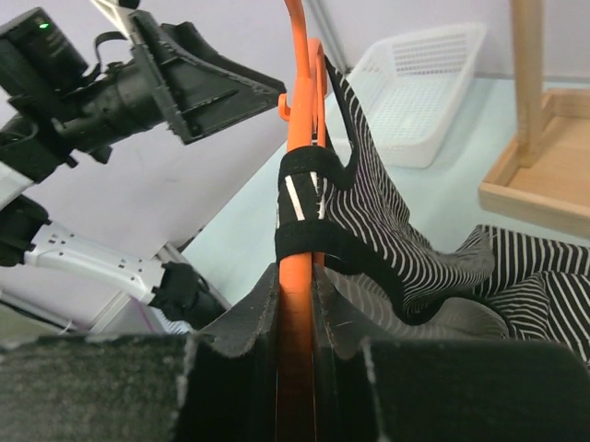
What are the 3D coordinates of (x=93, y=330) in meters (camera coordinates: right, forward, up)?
(-0.509, 0.883, -0.264)

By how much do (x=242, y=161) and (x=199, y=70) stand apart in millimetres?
732

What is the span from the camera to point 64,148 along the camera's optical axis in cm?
35.2

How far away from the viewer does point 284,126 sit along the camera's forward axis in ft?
3.46

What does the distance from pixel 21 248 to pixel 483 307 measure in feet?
1.97

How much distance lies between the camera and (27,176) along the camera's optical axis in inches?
14.57

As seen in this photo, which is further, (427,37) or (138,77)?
(427,37)

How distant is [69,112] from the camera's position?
1.037ft

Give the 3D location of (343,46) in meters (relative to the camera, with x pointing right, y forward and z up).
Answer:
(0.128, 1.038, 0.513)

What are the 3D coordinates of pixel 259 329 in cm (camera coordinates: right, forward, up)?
(-0.9, 7.8, -2.3)

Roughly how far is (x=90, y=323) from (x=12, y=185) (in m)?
0.61

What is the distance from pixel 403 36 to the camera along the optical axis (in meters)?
0.83

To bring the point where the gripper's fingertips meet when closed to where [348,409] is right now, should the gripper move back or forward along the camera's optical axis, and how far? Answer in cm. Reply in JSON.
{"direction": "back", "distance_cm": 10.3}

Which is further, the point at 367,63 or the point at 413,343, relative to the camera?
the point at 367,63

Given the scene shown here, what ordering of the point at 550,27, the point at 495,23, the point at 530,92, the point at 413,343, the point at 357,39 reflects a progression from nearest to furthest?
the point at 413,343 → the point at 530,92 → the point at 550,27 → the point at 495,23 → the point at 357,39

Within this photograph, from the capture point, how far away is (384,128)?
0.81 m

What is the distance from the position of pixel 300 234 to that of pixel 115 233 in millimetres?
862

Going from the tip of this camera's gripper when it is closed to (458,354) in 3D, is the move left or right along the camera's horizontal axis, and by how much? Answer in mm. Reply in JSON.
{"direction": "right", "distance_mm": 16}

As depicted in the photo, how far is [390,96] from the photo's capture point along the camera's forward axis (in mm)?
871

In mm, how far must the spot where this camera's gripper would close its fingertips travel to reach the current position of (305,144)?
50

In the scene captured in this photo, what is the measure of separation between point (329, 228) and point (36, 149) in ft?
1.12

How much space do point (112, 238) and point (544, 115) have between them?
0.92 m

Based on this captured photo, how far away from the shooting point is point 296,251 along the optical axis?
122 millimetres

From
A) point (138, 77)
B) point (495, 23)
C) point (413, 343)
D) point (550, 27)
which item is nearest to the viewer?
point (413, 343)

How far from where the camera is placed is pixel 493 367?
32 mm

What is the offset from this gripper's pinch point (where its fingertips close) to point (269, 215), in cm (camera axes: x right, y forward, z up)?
(-6.7, 68.0, 3.6)

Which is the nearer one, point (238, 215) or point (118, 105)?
point (118, 105)
